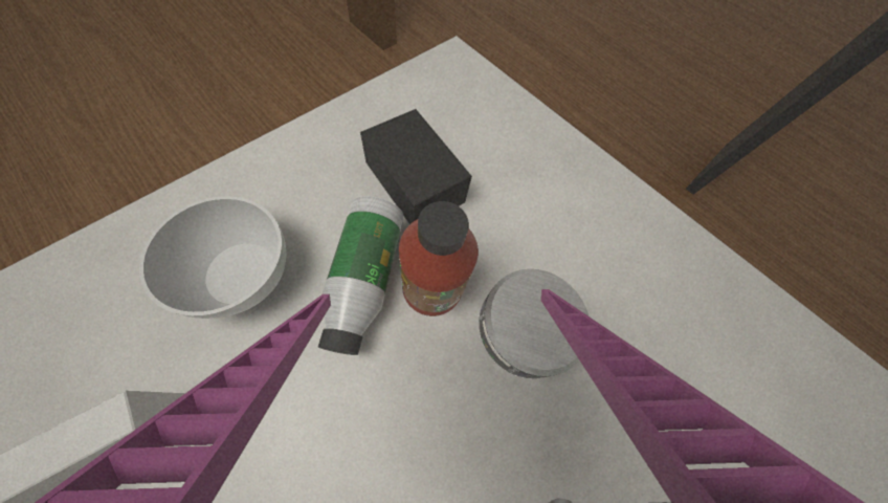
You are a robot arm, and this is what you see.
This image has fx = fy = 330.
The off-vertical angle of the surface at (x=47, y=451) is 90°.
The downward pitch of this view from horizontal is 65°.
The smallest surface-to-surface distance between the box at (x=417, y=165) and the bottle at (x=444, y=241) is 31 millimeters.
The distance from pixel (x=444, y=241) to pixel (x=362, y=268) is 90 millimeters.
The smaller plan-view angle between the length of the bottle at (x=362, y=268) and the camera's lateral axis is 81°.
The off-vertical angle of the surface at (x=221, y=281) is 90°.
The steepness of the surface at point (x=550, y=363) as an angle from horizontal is 0°.
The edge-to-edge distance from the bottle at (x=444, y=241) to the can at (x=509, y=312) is 20 millimeters.
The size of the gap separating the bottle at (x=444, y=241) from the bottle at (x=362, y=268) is 10 millimeters.
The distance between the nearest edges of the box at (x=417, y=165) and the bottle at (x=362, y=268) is 7 millimeters.
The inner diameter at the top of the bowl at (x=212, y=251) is 91 millimeters.
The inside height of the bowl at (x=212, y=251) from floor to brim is 45 millimeters.
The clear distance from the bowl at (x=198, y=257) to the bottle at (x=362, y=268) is 34 millimeters.
